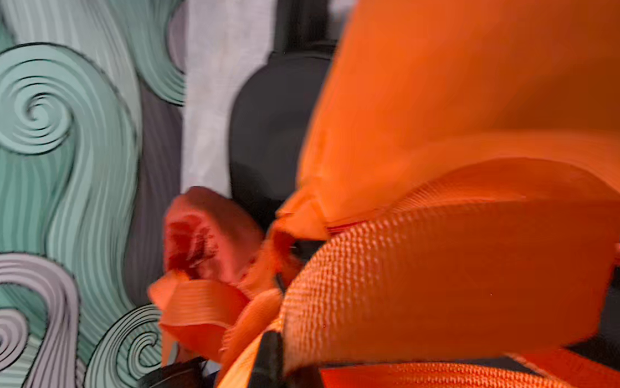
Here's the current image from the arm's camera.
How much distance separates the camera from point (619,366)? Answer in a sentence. Seen from the camera, point (619,366) lies at a depth of 163 mm.
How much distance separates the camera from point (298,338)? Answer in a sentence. Seen from the camera, point (298,338) lies at a depth of 84 mm.
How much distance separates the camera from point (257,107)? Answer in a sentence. Seen from the camera, point (257,107) lies at a depth of 304 mm.
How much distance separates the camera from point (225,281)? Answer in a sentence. Seen from the camera, point (225,281) lies at a depth of 306 mm.
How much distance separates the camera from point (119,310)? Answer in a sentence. Seen from the camera, point (119,310) lies at a depth of 609 mm.
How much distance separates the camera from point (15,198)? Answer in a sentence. Seen from the camera, point (15,198) lies at a depth of 468 mm.
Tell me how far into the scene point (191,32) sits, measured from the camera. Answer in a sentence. The range from the camera to point (191,32) is 499 mm.
